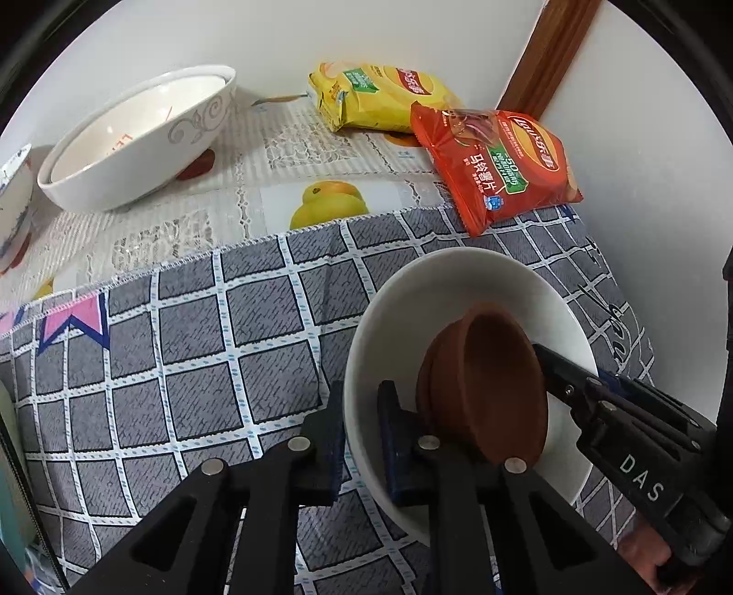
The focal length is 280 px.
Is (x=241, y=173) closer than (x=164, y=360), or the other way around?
(x=164, y=360)

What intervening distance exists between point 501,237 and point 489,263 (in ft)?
0.390

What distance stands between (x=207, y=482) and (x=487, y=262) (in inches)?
5.05

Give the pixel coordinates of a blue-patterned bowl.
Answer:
(14,196)

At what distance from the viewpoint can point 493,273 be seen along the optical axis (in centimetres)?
11.6

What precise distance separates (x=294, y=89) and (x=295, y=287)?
289 mm

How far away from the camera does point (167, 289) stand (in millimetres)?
136

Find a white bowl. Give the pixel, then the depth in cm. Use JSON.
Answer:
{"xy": [458, 283], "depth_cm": 11.8}

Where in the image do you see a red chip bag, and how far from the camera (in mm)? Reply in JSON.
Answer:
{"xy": [499, 169], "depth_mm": 170}

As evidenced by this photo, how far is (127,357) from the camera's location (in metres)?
0.116

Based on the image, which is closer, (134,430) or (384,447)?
(384,447)

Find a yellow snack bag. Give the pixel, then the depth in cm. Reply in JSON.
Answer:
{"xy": [380, 95], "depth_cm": 19.7}

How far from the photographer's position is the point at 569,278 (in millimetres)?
203

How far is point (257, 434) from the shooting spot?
4.65 inches

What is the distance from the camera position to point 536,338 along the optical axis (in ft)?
0.417

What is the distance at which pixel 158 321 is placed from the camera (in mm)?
128

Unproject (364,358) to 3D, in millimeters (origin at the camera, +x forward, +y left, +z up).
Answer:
(89, -1, -13)

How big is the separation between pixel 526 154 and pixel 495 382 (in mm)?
201

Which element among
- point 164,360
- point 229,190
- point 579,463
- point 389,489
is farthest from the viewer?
point 229,190

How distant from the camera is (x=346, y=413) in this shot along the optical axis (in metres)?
0.081

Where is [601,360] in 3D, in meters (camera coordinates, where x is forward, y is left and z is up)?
(0.155, -0.182, -0.032)
